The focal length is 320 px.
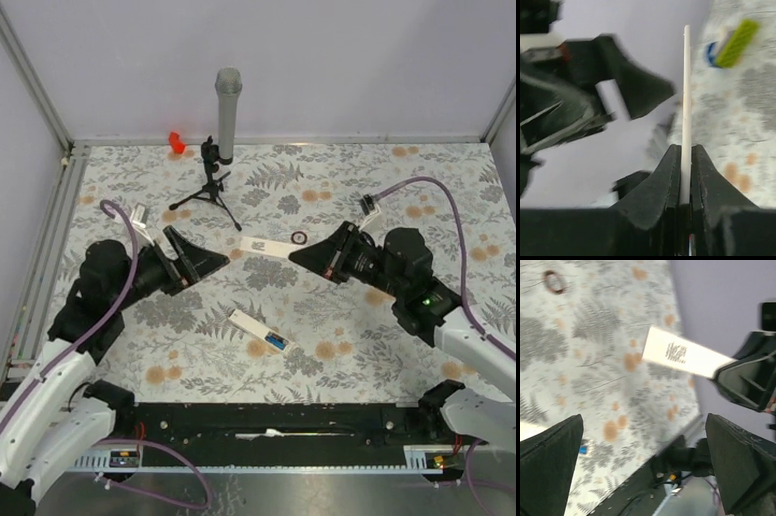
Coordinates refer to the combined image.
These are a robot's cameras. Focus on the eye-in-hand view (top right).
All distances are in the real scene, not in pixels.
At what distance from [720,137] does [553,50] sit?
0.33 metres

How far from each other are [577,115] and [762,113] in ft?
1.01

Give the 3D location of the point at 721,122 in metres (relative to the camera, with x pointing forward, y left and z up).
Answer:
(0.568, -0.132, 0.010)

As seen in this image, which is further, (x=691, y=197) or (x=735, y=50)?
(x=735, y=50)

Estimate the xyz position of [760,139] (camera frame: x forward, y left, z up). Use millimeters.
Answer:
(462, -166, -17)

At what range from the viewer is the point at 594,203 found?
2.908ft

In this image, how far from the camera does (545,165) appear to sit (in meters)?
0.82

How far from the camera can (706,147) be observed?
1.980ft

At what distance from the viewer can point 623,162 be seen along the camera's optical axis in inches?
34.80

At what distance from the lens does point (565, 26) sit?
711mm

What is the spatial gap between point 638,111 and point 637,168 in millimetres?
581

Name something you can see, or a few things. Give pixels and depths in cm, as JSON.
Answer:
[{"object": "yellow-green bar", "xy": [737, 43], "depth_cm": 52.4}]

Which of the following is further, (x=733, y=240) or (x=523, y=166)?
(x=523, y=166)

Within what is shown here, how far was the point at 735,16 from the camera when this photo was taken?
22.75 inches

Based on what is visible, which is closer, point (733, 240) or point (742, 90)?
point (733, 240)

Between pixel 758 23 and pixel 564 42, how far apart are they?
0.33 m

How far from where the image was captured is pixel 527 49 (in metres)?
0.32

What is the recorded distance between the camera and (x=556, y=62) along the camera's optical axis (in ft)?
1.11
